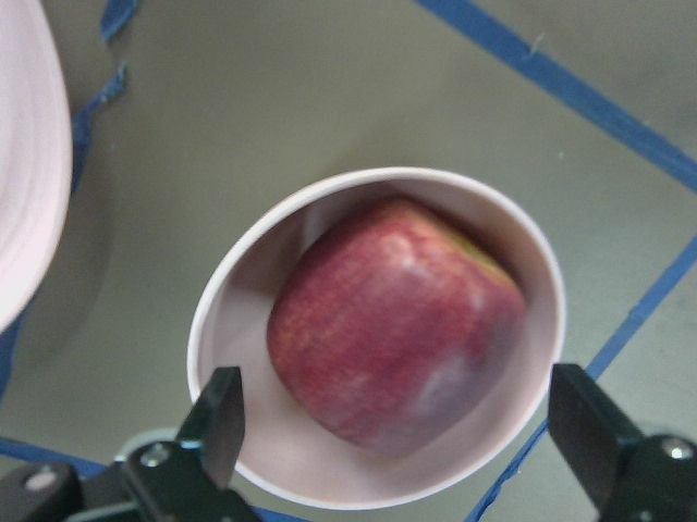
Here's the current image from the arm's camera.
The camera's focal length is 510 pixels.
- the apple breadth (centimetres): 8
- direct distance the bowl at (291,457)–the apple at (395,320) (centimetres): 7
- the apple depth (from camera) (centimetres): 15
